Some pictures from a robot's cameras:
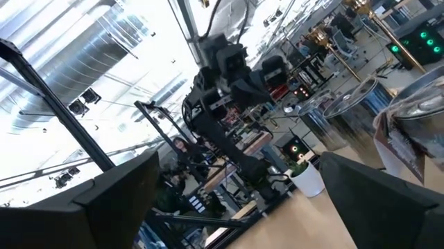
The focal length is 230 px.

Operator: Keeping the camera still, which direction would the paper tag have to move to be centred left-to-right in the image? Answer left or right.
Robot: left
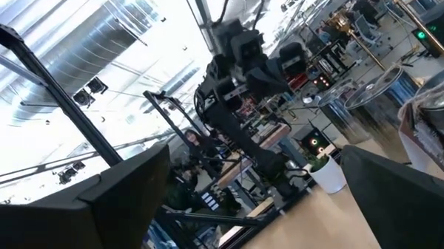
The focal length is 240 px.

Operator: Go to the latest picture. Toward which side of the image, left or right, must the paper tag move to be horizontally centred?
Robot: left
